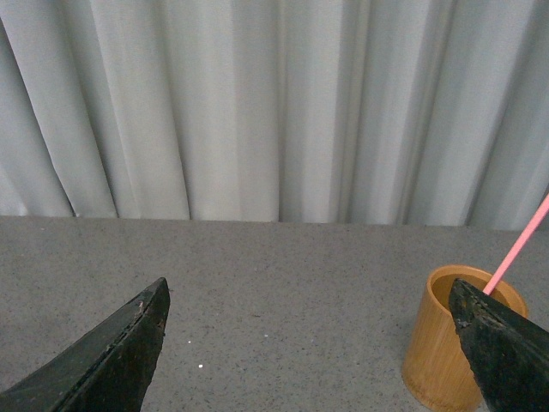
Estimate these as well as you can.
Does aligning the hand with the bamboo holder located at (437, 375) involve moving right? Yes.
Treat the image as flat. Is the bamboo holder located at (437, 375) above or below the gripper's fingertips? Below.
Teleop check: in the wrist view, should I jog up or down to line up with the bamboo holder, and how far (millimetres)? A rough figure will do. Down by 227 millimeters.
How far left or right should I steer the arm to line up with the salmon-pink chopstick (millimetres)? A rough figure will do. Right by 194 millimeters.
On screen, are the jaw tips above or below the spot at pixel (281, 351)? Above.
